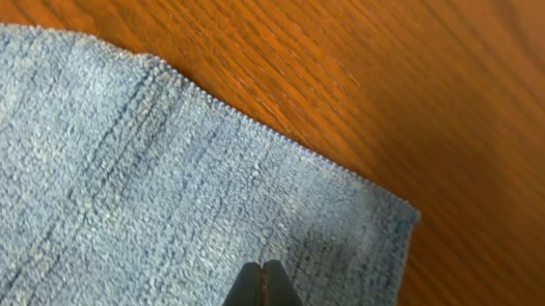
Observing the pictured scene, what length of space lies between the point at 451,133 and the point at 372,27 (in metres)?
0.06

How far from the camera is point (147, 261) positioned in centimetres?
12.1

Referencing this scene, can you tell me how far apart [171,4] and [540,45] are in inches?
7.57

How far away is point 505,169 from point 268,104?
0.384ft

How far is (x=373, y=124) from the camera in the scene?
0.512 ft

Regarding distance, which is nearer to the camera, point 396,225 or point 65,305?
point 65,305

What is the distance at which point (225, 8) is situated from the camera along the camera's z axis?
0.514 ft

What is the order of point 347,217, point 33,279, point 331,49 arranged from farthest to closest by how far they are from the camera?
point 331,49, point 347,217, point 33,279

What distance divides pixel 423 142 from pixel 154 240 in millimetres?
125

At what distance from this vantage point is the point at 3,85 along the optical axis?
5.03 inches

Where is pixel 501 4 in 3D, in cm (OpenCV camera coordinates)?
(12.4, -8.0, 18.9)

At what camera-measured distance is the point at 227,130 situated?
14.1cm

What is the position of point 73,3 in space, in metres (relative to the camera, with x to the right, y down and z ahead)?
(-0.087, -0.065, 0.144)

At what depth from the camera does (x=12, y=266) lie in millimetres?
111

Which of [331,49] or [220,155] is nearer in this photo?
[220,155]

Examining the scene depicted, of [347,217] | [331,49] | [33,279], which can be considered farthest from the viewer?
[331,49]

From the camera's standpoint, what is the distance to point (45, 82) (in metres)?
0.13

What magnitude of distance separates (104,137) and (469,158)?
161 mm

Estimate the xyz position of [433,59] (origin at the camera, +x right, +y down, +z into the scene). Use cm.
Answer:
(8.0, -4.6, 17.2)

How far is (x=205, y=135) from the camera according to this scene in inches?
5.46

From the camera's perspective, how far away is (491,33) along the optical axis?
18.3cm

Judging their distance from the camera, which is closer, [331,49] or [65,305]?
[65,305]
